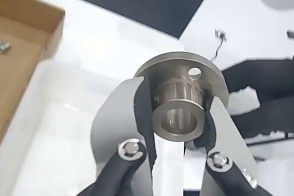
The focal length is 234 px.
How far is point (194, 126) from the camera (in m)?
0.14
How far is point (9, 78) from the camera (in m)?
0.39
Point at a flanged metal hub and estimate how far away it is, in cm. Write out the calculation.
Location: (169, 96)
Opposite edges: (171, 52), (199, 135)
Size in the image = √((199 − 171)² + (135 − 52)²) = 88 px
Actual size ≈ 5.0 cm
Distance from the camera = focal length × actual size / size in the image = 234 × 5.0 / 88 = 13.3 cm
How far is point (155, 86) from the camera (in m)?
0.13
